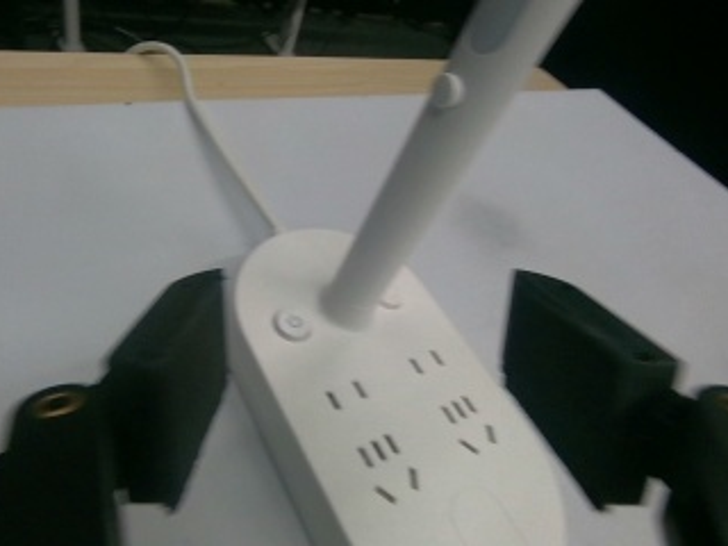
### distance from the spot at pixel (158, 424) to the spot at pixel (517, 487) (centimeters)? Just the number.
16.9

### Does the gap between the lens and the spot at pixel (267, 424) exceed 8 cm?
yes

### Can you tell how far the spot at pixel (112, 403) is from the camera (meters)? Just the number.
0.064

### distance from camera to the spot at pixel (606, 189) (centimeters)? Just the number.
47.6

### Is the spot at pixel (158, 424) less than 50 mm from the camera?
no

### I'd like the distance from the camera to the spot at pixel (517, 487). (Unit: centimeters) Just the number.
19.6

